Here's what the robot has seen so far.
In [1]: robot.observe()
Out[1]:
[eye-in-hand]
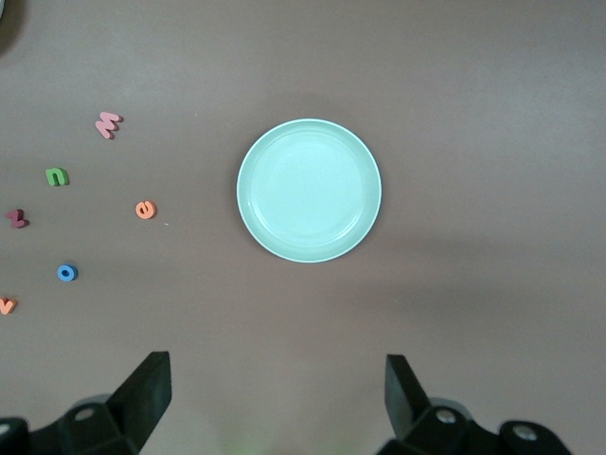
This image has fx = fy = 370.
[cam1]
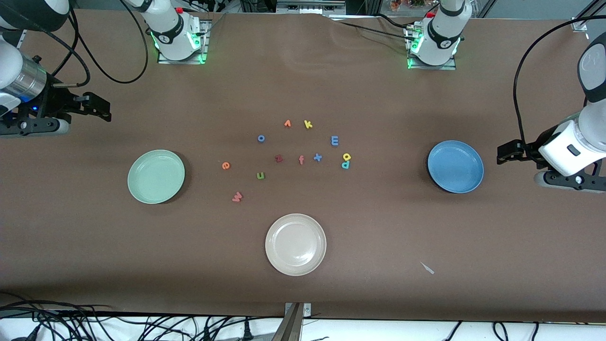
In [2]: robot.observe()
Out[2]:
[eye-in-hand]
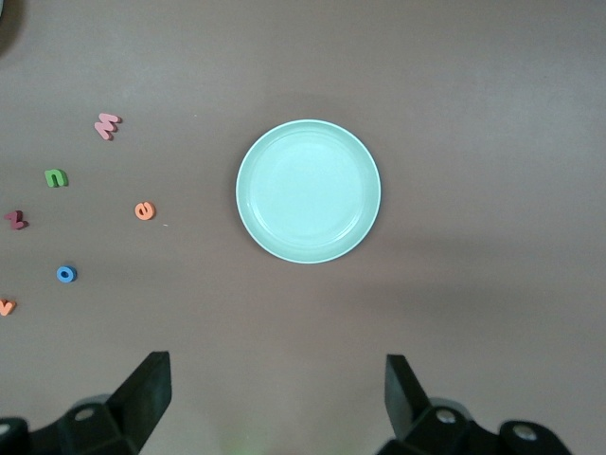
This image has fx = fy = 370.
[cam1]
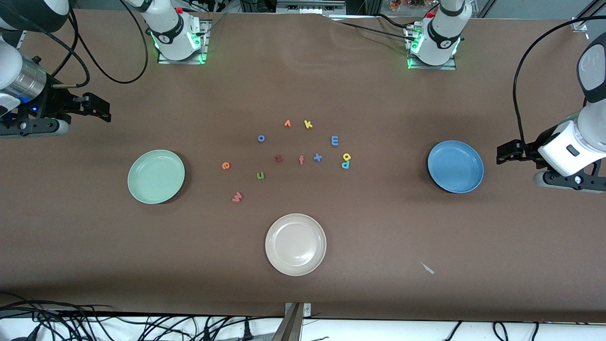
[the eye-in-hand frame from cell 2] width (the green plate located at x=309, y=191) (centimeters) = 19.9
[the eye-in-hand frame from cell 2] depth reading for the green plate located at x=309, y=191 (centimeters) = 52.3
